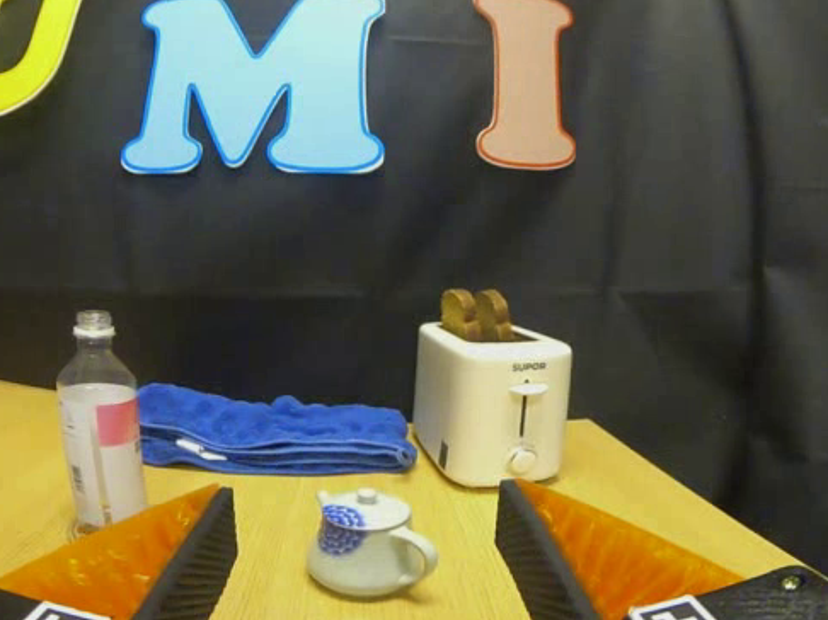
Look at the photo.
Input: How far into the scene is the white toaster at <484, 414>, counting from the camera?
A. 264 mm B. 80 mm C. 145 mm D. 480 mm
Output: D
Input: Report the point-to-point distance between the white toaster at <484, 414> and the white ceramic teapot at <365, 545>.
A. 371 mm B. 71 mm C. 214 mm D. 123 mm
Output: C
